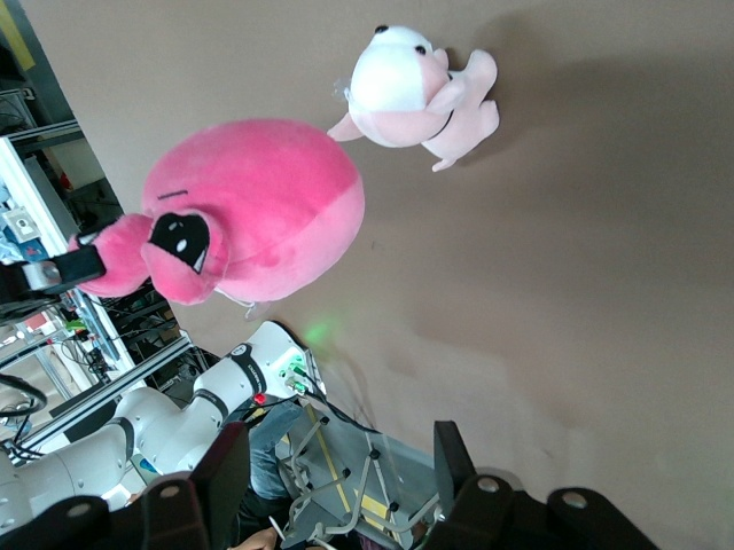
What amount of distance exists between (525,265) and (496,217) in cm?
7.7

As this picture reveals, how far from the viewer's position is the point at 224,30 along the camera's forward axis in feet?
2.439

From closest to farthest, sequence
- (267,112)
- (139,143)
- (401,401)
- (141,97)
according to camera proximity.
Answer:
(267,112) < (401,401) < (141,97) < (139,143)

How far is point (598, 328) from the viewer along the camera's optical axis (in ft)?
1.889

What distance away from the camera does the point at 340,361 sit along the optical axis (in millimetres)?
1030

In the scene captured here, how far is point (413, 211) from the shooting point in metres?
0.675

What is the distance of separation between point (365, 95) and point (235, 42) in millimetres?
446

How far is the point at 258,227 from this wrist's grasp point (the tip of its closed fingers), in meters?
0.093

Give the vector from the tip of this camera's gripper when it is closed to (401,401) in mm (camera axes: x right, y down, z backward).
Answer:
(80, 207, -782)

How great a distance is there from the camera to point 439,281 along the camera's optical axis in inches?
28.01

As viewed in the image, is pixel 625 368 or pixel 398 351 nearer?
pixel 625 368

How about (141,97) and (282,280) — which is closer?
(282,280)

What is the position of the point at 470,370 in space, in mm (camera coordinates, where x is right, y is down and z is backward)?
(175, 162, -767)

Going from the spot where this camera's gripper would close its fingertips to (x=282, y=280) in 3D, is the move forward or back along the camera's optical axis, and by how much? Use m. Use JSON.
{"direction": "forward", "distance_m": 0.042}

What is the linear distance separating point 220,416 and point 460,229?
67.0 cm

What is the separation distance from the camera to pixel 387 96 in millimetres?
415

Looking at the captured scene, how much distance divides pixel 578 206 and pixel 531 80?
0.502ft

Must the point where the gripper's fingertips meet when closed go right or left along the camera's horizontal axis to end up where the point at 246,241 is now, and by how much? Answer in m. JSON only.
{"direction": "left", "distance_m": 0.042}

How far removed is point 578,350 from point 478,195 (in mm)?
255

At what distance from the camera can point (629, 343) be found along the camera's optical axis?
55.9 centimetres

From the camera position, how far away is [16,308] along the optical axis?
181mm

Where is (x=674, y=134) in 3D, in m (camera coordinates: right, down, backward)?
(0.296, -0.138, -0.426)

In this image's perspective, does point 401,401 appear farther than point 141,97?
No

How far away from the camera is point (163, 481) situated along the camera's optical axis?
112 millimetres

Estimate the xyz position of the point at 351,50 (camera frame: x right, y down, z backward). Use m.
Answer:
(-0.025, -0.311, -0.607)

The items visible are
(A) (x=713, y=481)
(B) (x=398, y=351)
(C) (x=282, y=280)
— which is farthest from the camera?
(B) (x=398, y=351)

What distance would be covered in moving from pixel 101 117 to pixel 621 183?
128.3 cm
